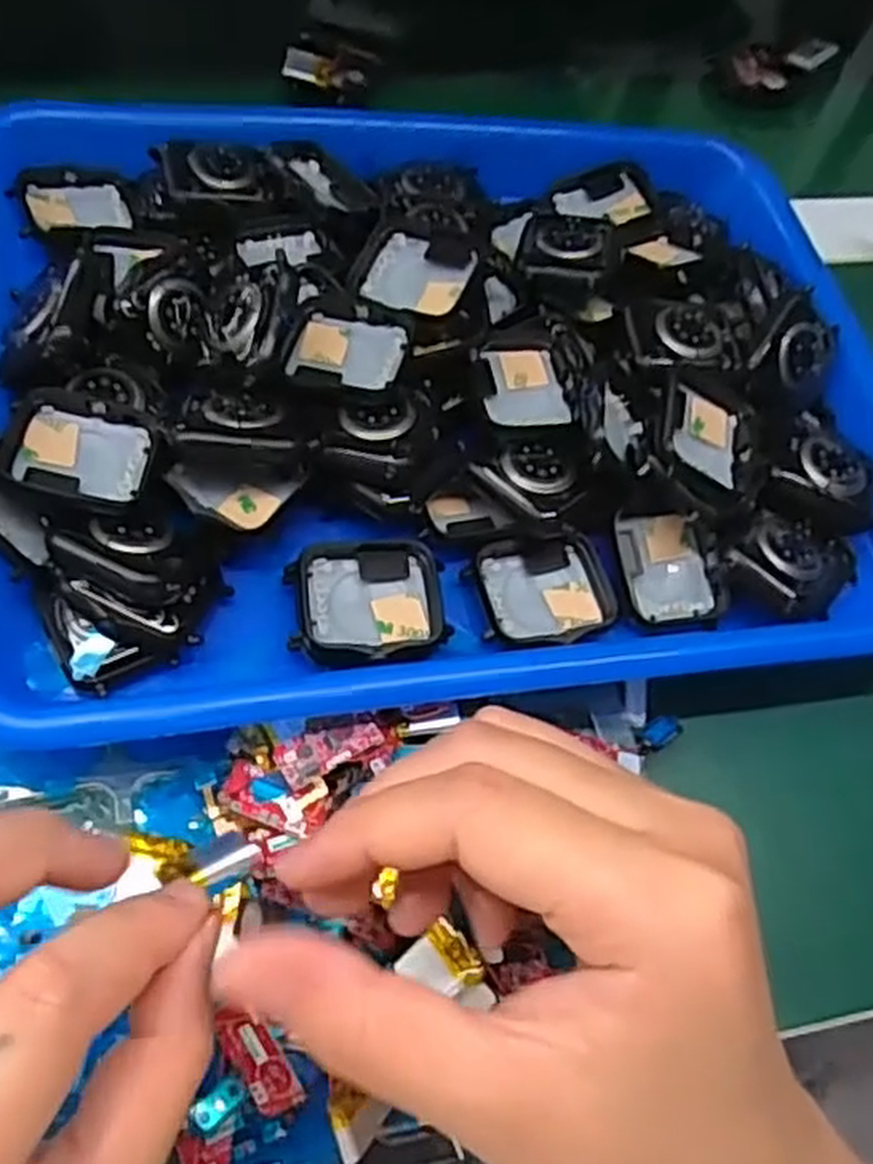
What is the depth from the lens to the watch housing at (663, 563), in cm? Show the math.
Edges: (669, 513), (669, 626)
True span parallel to the image plane ≈ 3.7 cm
Span in the image = 626 − 513 = 113 px
Focal length ≈ 950 px
Distance = focal length × true span ÷ span in the image = 950 × 3.7 ÷ 113 = 31.1 cm
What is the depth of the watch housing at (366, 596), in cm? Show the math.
Edges: (294, 602), (443, 602)
True span parallel to the image plane ≈ 4.4 cm
Span in the image = 443 − 294 = 149 px
Distance = focal length × true span ÷ span in the image = 950 × 4.4 ÷ 149 = 28.1 cm
